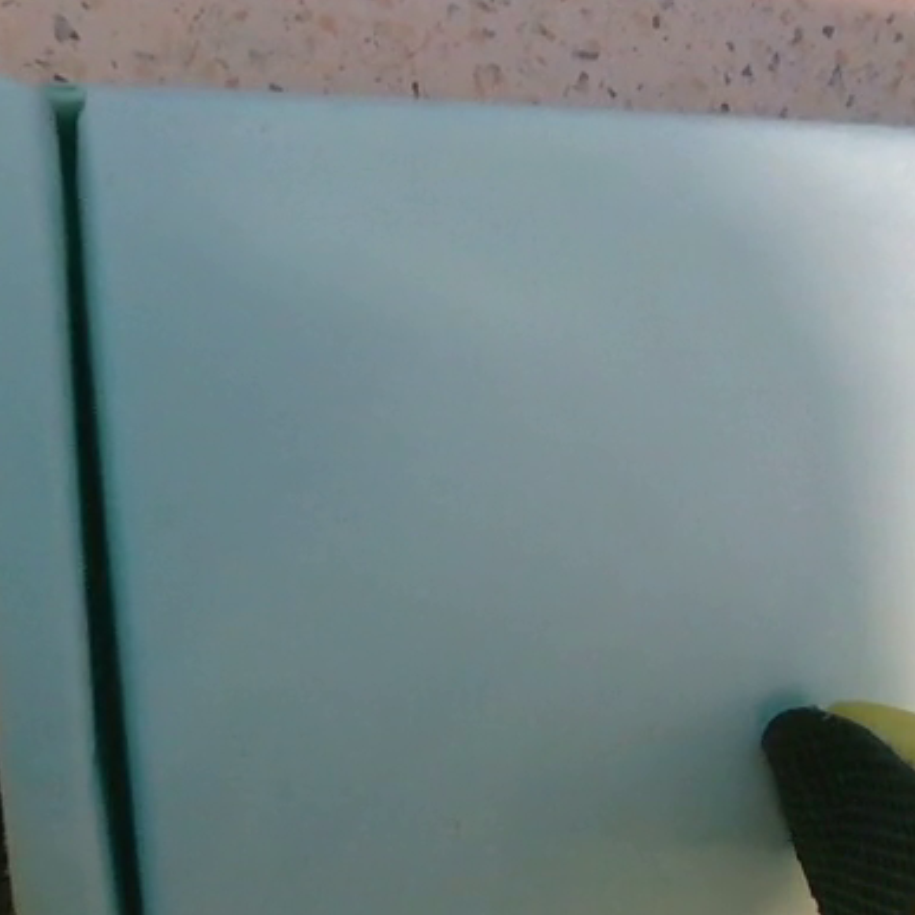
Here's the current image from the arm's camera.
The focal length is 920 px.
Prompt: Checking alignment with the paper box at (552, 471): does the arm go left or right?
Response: right

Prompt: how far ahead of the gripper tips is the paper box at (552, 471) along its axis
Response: roughly 1.2 centimeters

